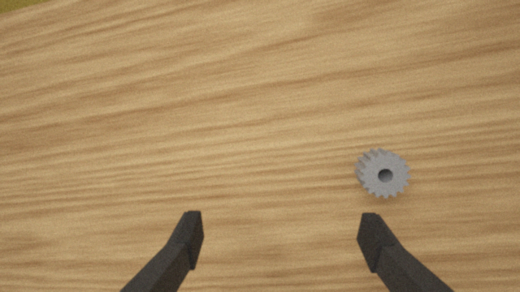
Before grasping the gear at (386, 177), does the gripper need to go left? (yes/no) no
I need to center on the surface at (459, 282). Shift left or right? right
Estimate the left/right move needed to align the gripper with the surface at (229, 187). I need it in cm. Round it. left 4
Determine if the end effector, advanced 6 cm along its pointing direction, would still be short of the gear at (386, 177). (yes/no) no
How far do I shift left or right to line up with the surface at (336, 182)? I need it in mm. right 43
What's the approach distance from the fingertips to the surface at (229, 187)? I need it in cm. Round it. 5
